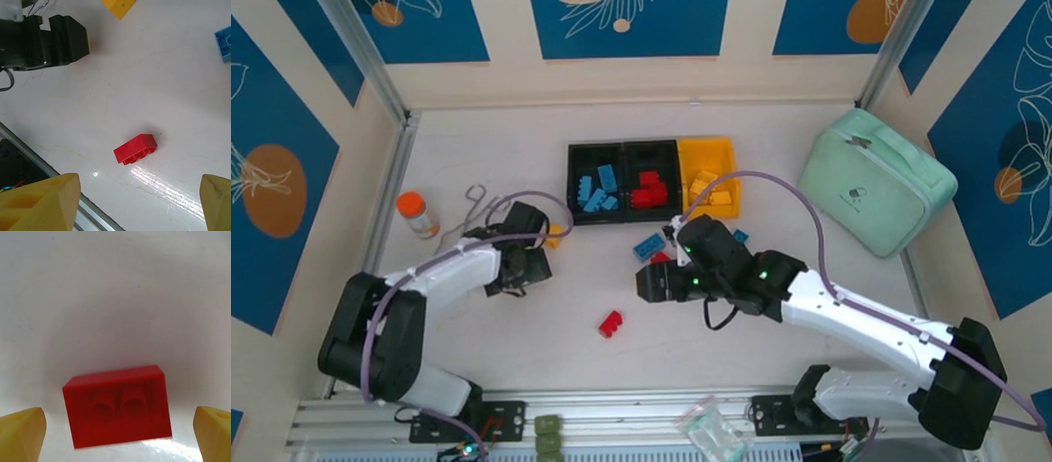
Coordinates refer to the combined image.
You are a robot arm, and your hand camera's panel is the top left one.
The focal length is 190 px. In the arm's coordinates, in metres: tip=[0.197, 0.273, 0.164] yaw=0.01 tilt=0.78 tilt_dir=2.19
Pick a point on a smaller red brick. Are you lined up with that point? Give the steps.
Smaller red brick: pixel (135, 149)
Where the gripper would land if it went straight down: (202, 159)
Gap right in the picture ≈ -0.074 m
Gap up in the picture ≈ 0.013 m
Picture right, in the arm's axes = (cos(yaw), sin(yaw)) = (cos(0.01), sin(0.01)) = (1.000, 0.010)
Picture up, in the arm's axes = (-sin(yaw), cos(yaw)) = (-0.010, 1.000)
Move = gap right · picture right + gap up · picture up = -0.074 · (1.000, 0.010) + 0.013 · (-0.010, 1.000) = (-0.074, 0.012) m
New position = tip + move = (0.197, 0.273) + (-0.074, 0.012) = (0.123, 0.285) m
Distance to move = √((-0.074)² + 0.012²) = 0.075 m
Lined up (within 0.02 m)? 0.075 ≥ 0.02, so no
